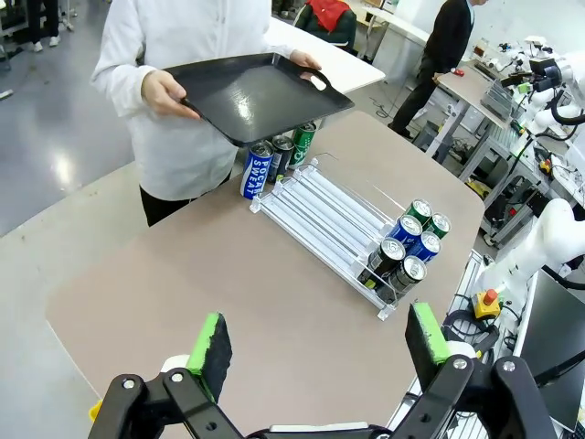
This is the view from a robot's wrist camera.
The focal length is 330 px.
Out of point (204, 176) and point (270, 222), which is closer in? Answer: point (270, 222)
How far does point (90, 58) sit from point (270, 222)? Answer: 310.9 cm
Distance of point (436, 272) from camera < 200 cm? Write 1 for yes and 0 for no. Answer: 1
